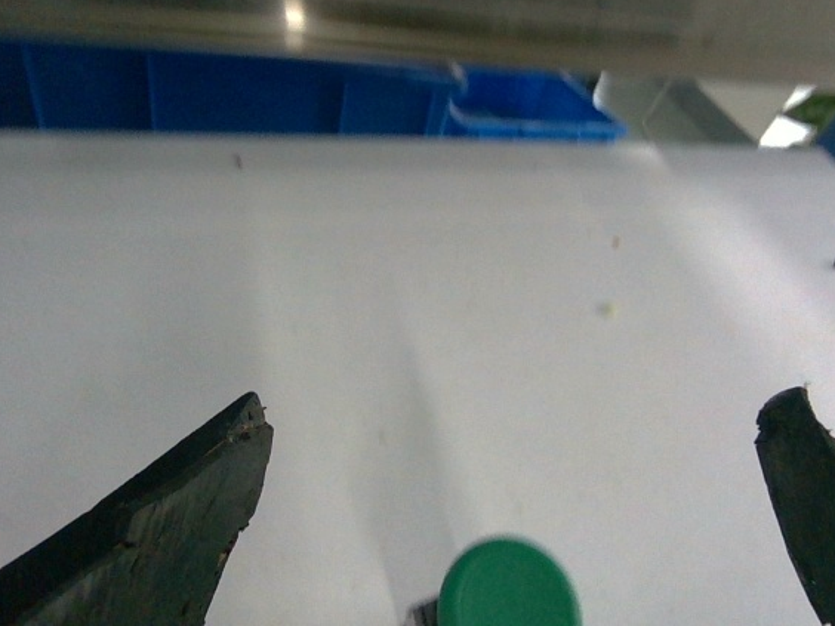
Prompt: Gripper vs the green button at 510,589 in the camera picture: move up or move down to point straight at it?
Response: down

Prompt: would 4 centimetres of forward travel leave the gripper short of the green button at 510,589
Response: nope

